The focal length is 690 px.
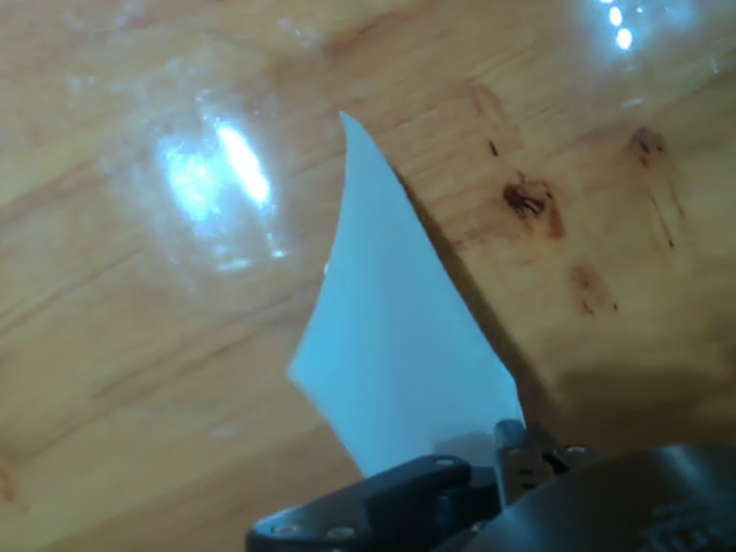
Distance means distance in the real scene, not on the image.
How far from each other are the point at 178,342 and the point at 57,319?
0.292 feet

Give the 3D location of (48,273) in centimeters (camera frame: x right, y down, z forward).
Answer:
(-23.6, -0.2, 52.8)

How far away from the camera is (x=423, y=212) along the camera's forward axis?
1.746 ft

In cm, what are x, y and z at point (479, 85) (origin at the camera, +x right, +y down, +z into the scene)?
(8.5, -14.7, 53.0)

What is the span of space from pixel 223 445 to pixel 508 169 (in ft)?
1.00

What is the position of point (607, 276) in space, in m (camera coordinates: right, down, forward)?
(0.189, 0.001, 0.538)

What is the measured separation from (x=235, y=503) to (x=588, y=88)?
42.1cm

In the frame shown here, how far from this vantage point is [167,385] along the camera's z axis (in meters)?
0.54

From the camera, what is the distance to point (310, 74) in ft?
1.73

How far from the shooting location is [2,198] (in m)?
0.53

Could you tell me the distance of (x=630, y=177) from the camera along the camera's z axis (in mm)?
535

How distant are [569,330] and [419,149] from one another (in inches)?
7.26

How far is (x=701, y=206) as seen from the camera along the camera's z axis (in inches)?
21.18

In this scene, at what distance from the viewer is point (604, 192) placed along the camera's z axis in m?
0.54

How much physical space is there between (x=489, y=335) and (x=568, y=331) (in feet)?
0.20

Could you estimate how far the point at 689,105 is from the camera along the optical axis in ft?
1.75

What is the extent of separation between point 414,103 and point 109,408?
326mm

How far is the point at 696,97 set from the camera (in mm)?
534
